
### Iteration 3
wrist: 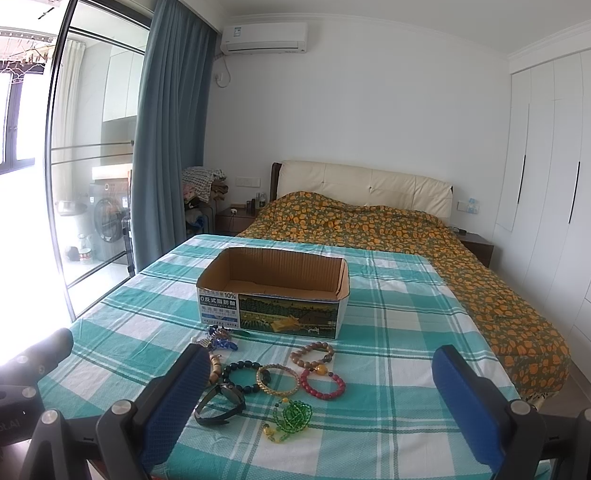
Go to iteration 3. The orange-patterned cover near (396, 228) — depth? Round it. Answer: The depth at the orange-patterned cover near (396, 228) is 2.3 m.

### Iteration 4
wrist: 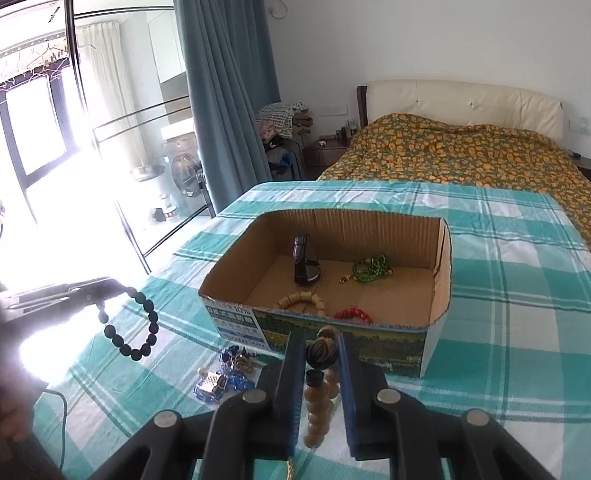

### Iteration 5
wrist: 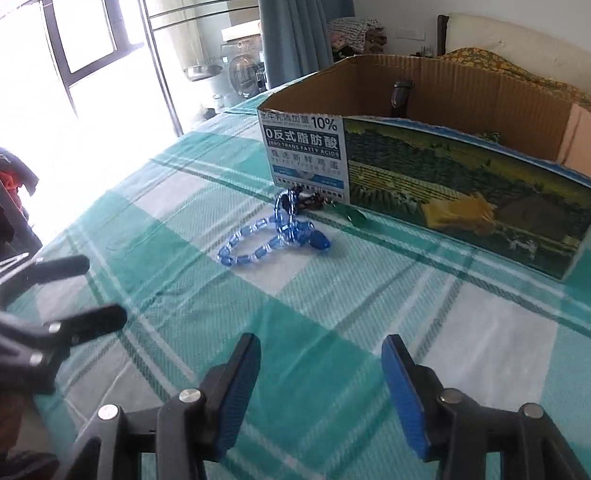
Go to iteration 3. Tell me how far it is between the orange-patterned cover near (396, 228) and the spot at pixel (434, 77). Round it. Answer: The distance separating the orange-patterned cover near (396, 228) and the spot at pixel (434, 77) is roughly 1.6 m.
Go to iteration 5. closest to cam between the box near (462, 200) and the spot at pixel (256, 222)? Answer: Out of the box near (462, 200) and the spot at pixel (256, 222), closest to the camera is the box near (462, 200).
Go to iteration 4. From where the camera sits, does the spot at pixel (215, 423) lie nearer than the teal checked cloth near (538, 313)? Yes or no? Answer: yes
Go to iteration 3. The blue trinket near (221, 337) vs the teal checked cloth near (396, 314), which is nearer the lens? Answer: Of the blue trinket near (221, 337) and the teal checked cloth near (396, 314), the shallower in depth is the blue trinket.
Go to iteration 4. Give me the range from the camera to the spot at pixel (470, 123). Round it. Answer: Measured from the camera, the spot at pixel (470, 123) is 1.8 m away.
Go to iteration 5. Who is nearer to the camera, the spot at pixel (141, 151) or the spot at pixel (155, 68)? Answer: From the camera's viewpoint, the closer of the spot at pixel (141, 151) and the spot at pixel (155, 68) is the spot at pixel (155, 68).
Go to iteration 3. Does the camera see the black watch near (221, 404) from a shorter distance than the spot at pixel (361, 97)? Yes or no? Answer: yes
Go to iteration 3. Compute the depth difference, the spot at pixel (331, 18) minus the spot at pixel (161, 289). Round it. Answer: The spot at pixel (331, 18) is farther from the camera than the spot at pixel (161, 289) by 1.7 m.
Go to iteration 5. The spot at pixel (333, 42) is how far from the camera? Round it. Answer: Seen from the camera, the spot at pixel (333, 42) lies at a depth of 1.8 m.
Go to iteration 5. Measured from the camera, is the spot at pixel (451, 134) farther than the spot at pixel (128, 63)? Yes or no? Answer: no
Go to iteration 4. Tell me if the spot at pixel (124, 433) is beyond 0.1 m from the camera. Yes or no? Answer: yes
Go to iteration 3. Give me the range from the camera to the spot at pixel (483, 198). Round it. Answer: Along the camera's viewing axis, the spot at pixel (483, 198) is 2.6 m out.
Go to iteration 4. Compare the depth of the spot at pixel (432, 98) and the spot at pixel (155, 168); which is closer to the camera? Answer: Of the spot at pixel (432, 98) and the spot at pixel (155, 168), the lower depth value goes to the spot at pixel (432, 98).
